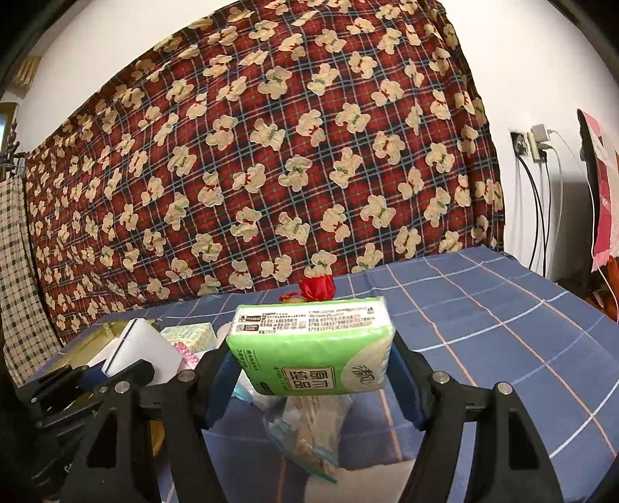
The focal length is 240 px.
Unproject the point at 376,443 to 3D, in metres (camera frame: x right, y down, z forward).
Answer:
(0.050, 0.139, 0.143)

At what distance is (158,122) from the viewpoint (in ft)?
1.342

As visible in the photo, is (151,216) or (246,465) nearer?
(246,465)

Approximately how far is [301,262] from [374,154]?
282 mm

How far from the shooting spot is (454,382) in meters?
0.067

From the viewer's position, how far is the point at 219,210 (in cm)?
47.0

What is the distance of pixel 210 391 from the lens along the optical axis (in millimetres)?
68

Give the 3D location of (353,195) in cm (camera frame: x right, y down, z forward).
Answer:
(8.4, -14.7, 47.5)

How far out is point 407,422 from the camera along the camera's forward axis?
0.155 meters

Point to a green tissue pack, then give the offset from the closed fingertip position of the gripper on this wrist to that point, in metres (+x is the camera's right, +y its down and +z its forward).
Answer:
[313, 344], offset (-0.001, -0.007, -0.042)

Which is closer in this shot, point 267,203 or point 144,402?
point 144,402

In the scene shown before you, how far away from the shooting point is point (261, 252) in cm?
51.2

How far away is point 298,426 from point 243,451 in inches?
2.80

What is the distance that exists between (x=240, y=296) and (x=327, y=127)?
405 millimetres

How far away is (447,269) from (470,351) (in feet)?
0.820

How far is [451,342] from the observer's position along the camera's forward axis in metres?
0.231

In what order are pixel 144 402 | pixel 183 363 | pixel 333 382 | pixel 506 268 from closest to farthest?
pixel 144 402, pixel 333 382, pixel 183 363, pixel 506 268

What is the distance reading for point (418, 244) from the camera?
1.649 ft
